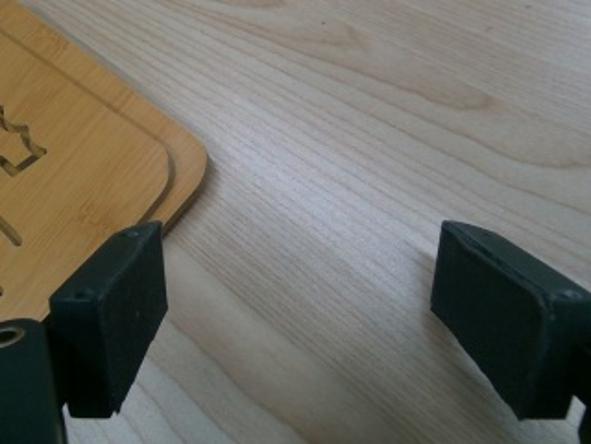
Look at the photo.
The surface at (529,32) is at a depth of 13.3cm.
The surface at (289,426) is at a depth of 10.7cm.
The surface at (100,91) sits 14.0cm from the camera.
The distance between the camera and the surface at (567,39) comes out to 13.0cm.
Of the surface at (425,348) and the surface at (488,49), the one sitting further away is the surface at (488,49).
